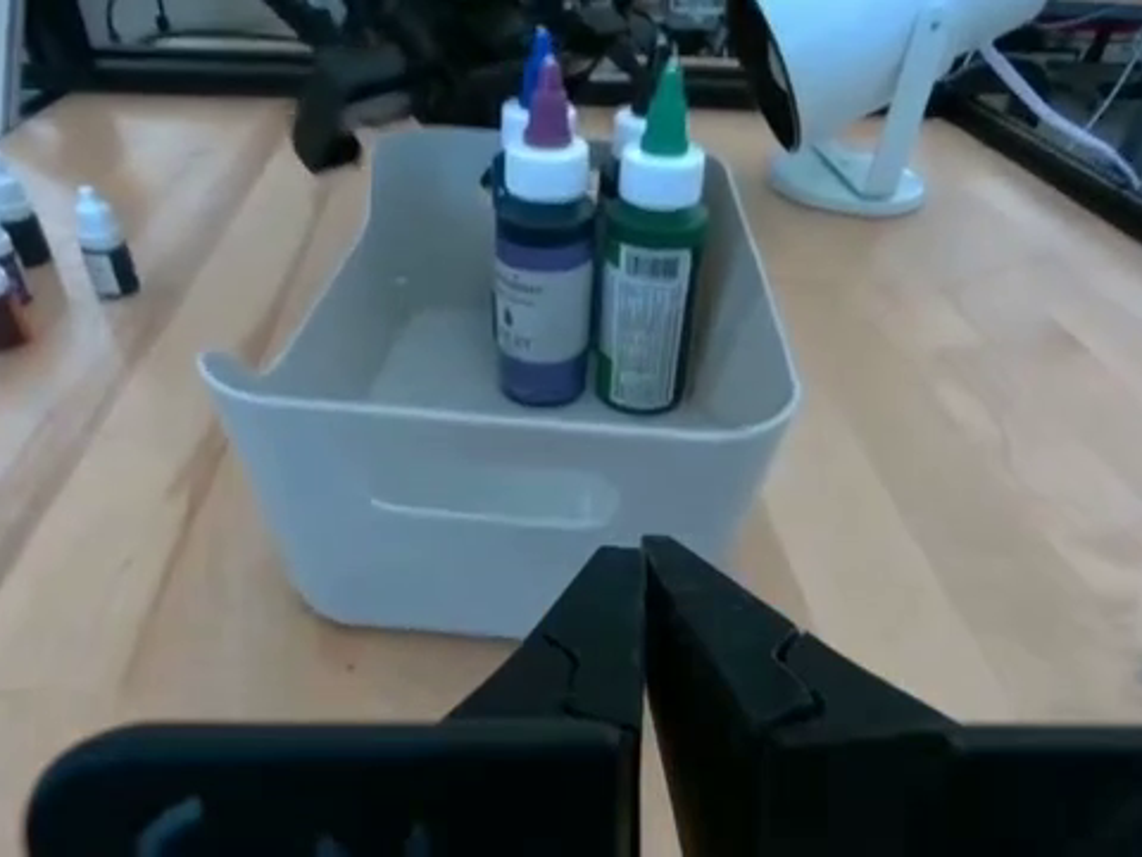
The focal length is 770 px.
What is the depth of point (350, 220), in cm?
43.2
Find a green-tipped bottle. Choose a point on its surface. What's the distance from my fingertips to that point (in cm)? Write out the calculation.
Where the fingertips would meet: pixel (639, 564), depth ≈ 10.9 cm
Green-tipped bottle: pixel (660, 215), depth ≈ 24.8 cm
Forward = object depth - fingertip depth = 24.8 - 10.9 = 13.9 cm
Right of the fingertips ≈ 2.0 cm
Down from the fingertips ≈ -8.8 cm
Total distance = √(forward² + right² + down²) = √(13.9² + 2.0² + (-8.8)²) = 16.6 cm
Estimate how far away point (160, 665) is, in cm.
20.3
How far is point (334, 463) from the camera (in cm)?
16.8
